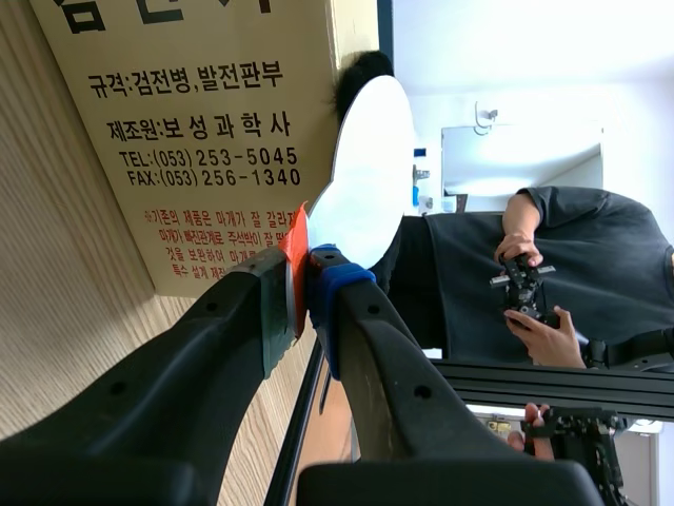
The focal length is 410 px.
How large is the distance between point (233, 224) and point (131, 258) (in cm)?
5.8

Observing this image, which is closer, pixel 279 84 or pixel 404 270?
pixel 279 84

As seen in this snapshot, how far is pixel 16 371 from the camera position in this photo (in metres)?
0.14

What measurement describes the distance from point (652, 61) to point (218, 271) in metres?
2.64

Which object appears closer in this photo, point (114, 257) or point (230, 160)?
point (230, 160)

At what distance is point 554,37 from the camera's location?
6.160 feet

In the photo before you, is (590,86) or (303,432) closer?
(303,432)

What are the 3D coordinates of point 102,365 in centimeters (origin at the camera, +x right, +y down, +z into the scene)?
(-10.1, 4.8, 17.1)

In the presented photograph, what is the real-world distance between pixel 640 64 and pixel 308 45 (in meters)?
2.64

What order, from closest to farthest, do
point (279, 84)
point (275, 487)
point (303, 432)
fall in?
point (279, 84) → point (275, 487) → point (303, 432)

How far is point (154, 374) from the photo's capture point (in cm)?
6.3

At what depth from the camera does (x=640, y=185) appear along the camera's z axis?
2.26m

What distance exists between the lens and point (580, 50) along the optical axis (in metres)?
1.97

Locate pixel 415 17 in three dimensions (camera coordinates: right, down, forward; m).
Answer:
(0.312, -1.012, 1.771)

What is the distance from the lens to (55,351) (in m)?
0.15

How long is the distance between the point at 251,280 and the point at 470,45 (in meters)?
2.23

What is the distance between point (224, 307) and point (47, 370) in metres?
0.11

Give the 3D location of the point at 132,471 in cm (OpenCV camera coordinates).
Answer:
(-2.1, 2.2, 4.1)

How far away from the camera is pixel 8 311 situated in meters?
0.13

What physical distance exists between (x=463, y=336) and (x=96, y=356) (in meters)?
0.96

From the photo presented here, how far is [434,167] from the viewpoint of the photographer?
99.55 inches

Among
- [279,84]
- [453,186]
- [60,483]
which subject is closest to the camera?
[60,483]

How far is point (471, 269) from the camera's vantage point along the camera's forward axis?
41.52 inches
